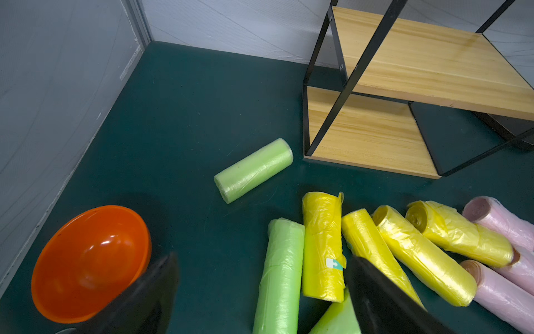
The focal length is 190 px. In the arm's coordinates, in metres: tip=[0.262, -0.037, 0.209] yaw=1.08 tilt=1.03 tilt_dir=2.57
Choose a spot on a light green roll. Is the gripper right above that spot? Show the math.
Light green roll: pixel (253, 169)
Going straight down, the gripper lands at: (247, 280)
Offset right in the picture ≈ 0.001 m
Offset up in the picture ≈ 0.144 m
Picture right, in the arm's axes = (cos(yaw), sin(yaw)) = (cos(1.08), sin(1.08)) = (0.471, 0.882)
Picture up, in the arm's axes = (-sin(yaw), cos(yaw)) = (-0.882, 0.471)
Move = offset right * picture right + offset up * picture up = 0.001 * (0.471, 0.882) + 0.144 * (-0.882, 0.471) = (-0.127, 0.069) m
Target = tip + move = (0.262, -0.037) + (-0.127, 0.069) = (0.135, 0.032) m
Length of the move = sqrt((-0.127)^2 + 0.069^2) = 0.145 m
Lined up (within 0.02 m)? 0.145 >= 0.02, so no
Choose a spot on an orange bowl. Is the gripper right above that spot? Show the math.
Orange bowl: pixel (93, 259)
Going straight down, the gripper lands at: (247, 280)
Offset right in the picture ≈ -0.197 m
Offset up in the picture ≈ 0.021 m
Picture right, in the arm's axes = (cos(yaw), sin(yaw)) = (cos(1.08), sin(1.08)) = (0.471, 0.882)
Picture up, in the arm's axes = (-sin(yaw), cos(yaw)) = (-0.882, 0.471)
Move = offset right * picture right + offset up * picture up = -0.197 * (0.471, 0.882) + 0.021 * (-0.882, 0.471) = (-0.111, -0.164) m
Target = tip + move = (0.262, -0.037) + (-0.111, -0.164) = (0.151, -0.201) m
Length of the move = sqrt((-0.111)^2 + (-0.164)^2) = 0.198 m
Lined up (within 0.02 m)? 0.198 >= 0.02, so no
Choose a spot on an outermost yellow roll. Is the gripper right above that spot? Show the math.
Outermost yellow roll: pixel (464, 238)
Going straight down, the gripper lands at: (247, 280)
Offset right in the picture ≈ 0.324 m
Offset up in the picture ≈ 0.049 m
Picture right, in the arm's axes = (cos(yaw), sin(yaw)) = (cos(1.08), sin(1.08)) = (0.471, 0.882)
Picture up, in the arm's axes = (-sin(yaw), cos(yaw)) = (-0.882, 0.471)
Move = offset right * picture right + offset up * picture up = 0.324 * (0.471, 0.882) + 0.049 * (-0.882, 0.471) = (0.109, 0.309) m
Target = tip + move = (0.262, -0.037) + (0.109, 0.309) = (0.371, 0.272) m
Length of the move = sqrt(0.109^2 + 0.309^2) = 0.328 m
Lined up (within 0.02 m)? 0.328 >= 0.02, so no
